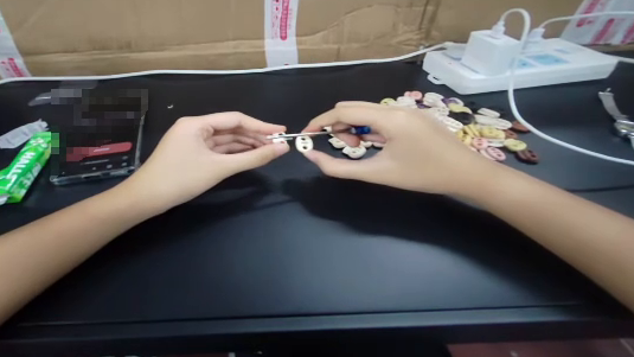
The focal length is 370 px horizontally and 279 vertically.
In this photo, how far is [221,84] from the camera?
48.5 centimetres

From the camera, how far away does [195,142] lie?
270mm

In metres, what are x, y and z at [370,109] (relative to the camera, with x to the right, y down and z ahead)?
(0.039, -0.065, 0.275)

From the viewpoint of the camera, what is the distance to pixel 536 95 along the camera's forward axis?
489mm

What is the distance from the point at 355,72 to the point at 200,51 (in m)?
0.225

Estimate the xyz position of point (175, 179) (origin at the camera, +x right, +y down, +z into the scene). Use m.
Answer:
(-0.099, 0.002, 0.264)

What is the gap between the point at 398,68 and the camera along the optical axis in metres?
0.536

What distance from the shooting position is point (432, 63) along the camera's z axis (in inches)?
19.27

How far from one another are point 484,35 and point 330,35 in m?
0.182

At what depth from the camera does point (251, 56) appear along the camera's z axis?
48.2 centimetres

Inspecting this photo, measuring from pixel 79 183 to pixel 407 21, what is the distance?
0.477 meters

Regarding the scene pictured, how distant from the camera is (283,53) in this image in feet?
1.599

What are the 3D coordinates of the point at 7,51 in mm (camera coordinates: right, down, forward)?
(-426, -217, 417)

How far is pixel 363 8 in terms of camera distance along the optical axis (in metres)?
0.461

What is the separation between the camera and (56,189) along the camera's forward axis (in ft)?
1.065

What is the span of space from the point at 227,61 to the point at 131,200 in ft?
1.058
